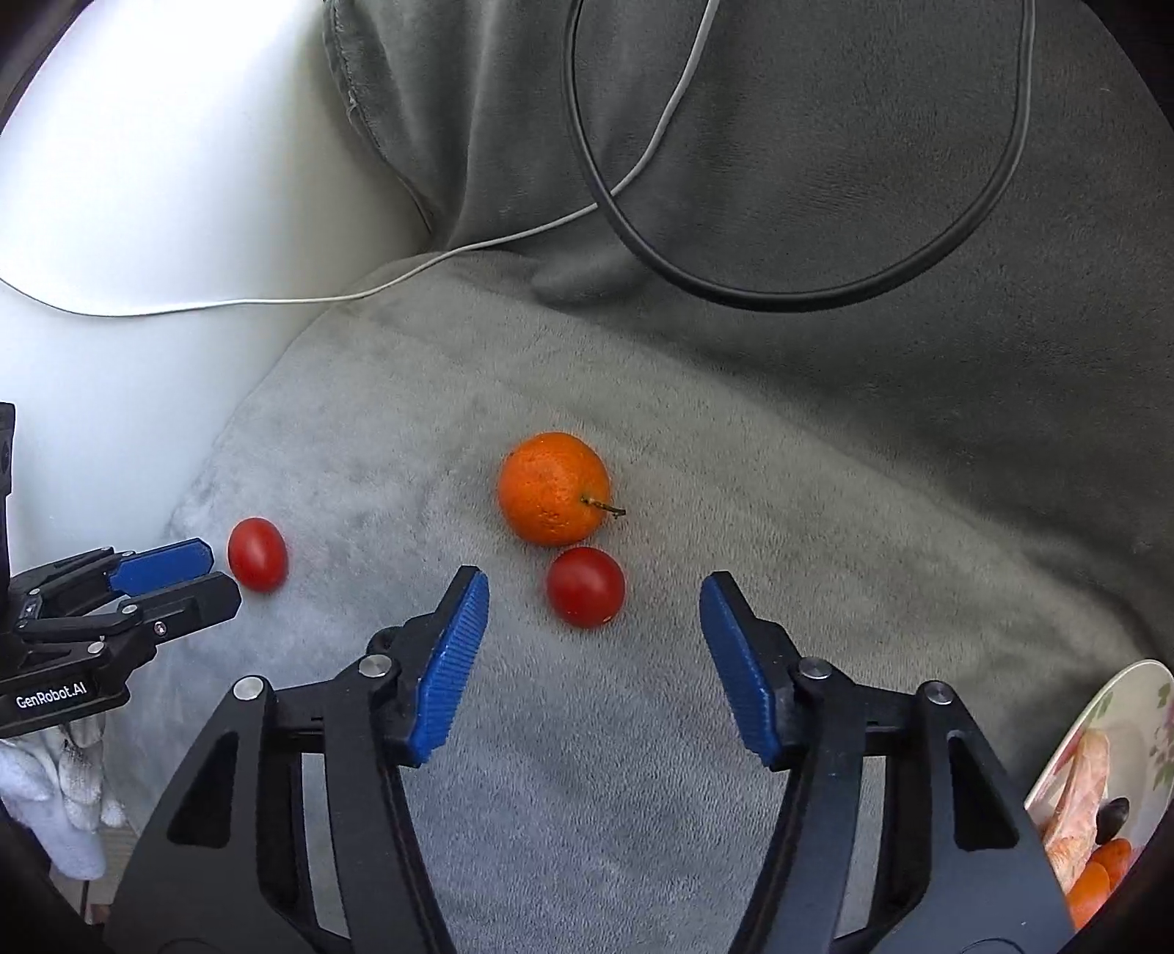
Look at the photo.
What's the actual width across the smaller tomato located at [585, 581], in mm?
23 mm

